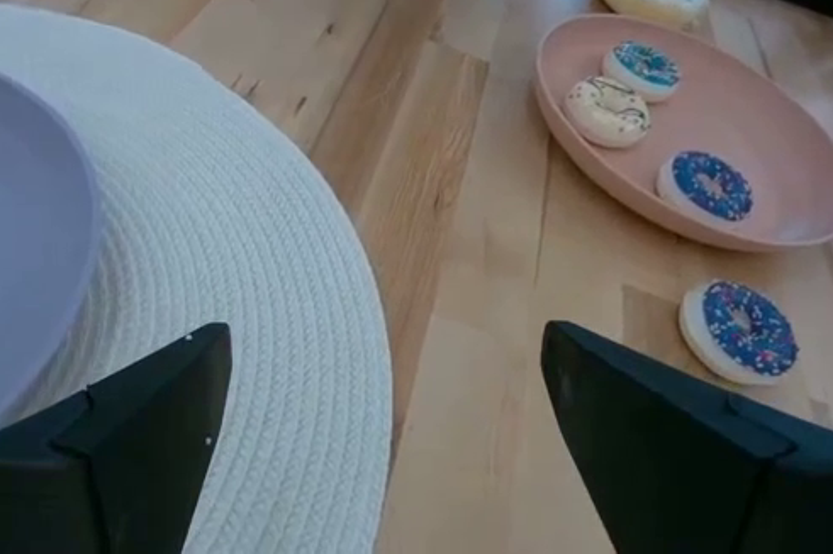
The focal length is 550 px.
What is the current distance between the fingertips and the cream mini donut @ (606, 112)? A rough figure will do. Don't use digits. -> Two hundred fifty-seven millimetres.
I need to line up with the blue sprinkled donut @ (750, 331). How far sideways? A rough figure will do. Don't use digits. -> Right by one hundred sixty-nine millimetres.
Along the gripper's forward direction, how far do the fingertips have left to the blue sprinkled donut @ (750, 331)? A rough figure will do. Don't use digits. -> One hundred eighteen millimetres.
